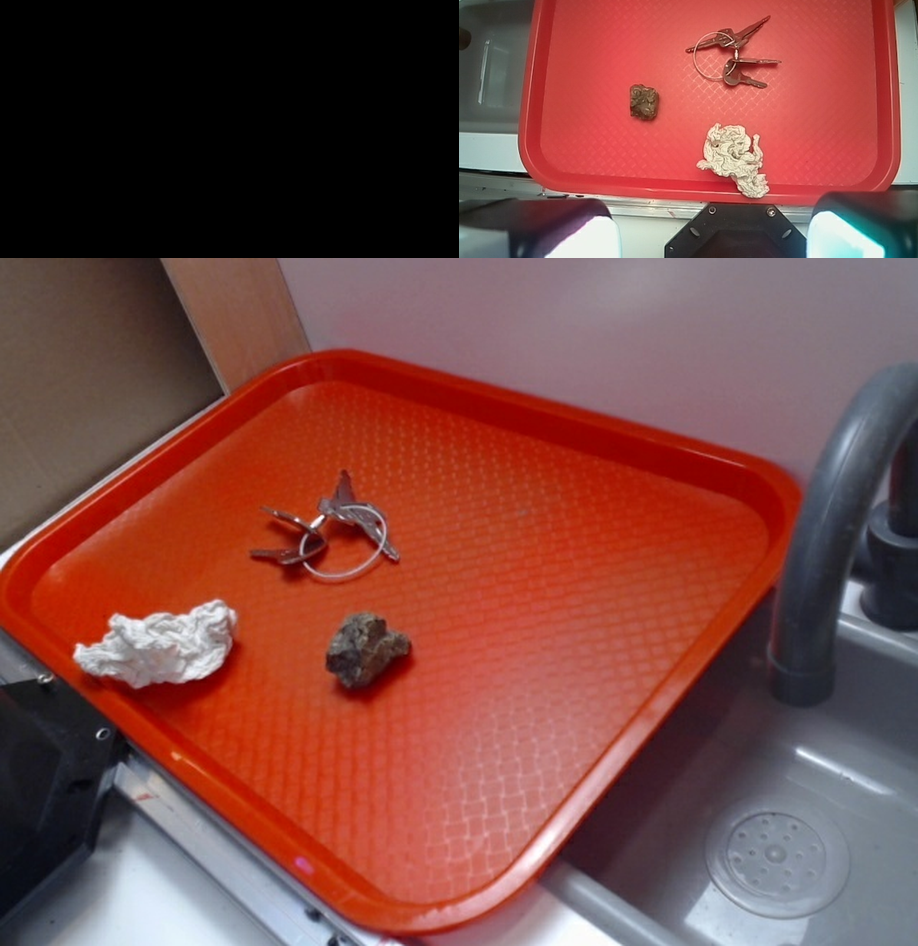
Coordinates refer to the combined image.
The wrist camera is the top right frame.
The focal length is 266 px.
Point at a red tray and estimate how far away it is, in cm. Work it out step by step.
Position in the image: (579, 166)
Edge pixels: (526, 59), (895, 75)
Span in pixels = √((895 - 526)² + (75 - 59)²) = 369 px
Physical span ≈ 41.8 cm
Distance from the camera = focal length × physical span / span in pixels = 266 × 41.8 / 369 = 30.1 cm
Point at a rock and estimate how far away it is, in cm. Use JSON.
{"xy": [644, 102], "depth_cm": 28.6}
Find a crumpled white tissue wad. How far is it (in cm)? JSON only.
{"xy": [735, 158], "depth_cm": 26.0}
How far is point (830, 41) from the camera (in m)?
0.298
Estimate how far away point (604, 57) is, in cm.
30.5
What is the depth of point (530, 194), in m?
0.296
